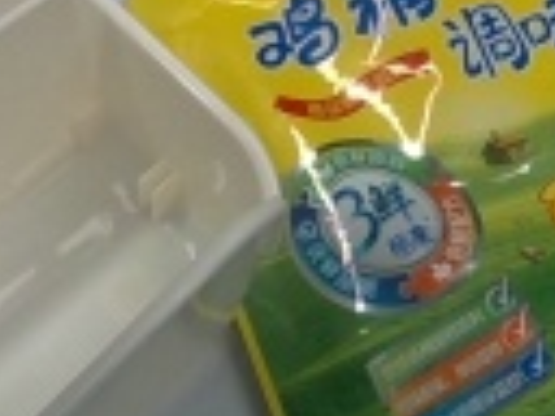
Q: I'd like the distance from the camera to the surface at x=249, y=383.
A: 8.1 inches
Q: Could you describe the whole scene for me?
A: A whitish, open plastic container with a rounded corner sits on the left. Beside it on the right is a shiny yellow and green package with blue Chinese lettering and a round emblem showing a 3. Both are seen close up, with a greyish surface visible at the bottom between them.
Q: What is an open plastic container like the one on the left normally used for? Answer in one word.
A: Storage
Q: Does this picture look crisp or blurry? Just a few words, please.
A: Blurry and low resolution
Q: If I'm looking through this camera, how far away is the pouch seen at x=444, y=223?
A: 8.2 inches
